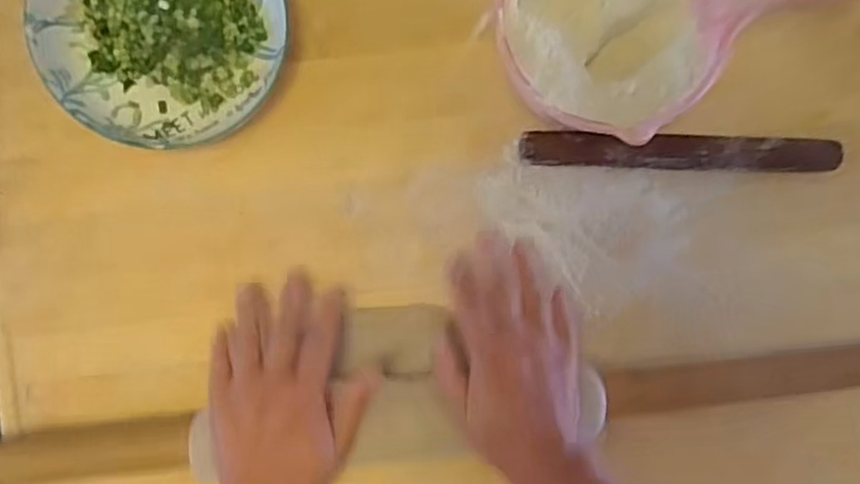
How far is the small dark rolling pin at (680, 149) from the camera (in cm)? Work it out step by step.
Edge pixels: (516, 147), (843, 157)
Physical size ≈ 25.5 cm
Apparent size = √((843 - 516)² + (157 - 147)²) = 327 px
Focal length ≈ 660 px
Distance = focal length × physical size / apparent size = 660 × 25.5 / 327 = 51.5 cm
